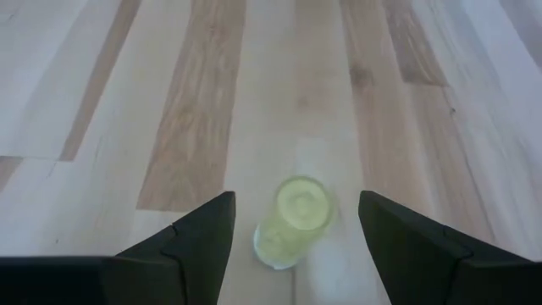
How far would the fingers have to move in a straight line to touch the pale yellow-green pill bottle (centimeters)? Answer in JSON. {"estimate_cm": 1.4}
